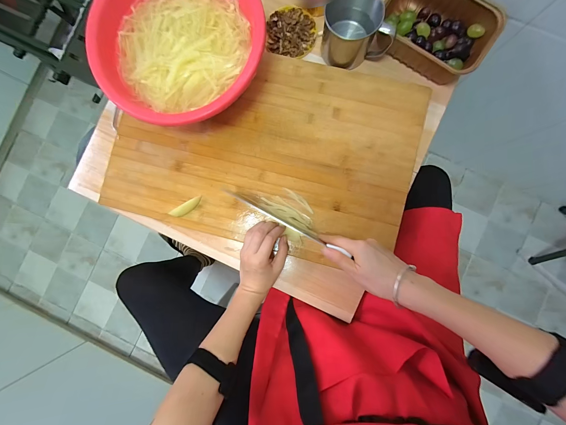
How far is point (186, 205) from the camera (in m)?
0.430
